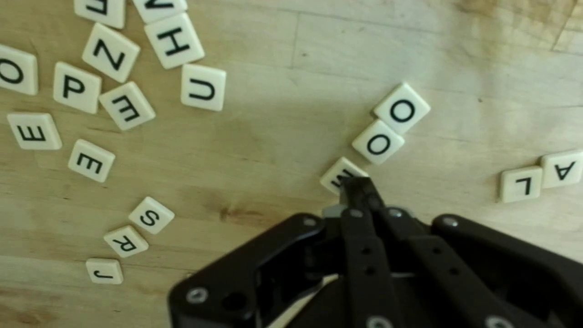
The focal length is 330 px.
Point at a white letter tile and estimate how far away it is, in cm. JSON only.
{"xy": [334, 174], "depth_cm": 17.6}
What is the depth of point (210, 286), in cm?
8.8
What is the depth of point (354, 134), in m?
0.164
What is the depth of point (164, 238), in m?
0.200
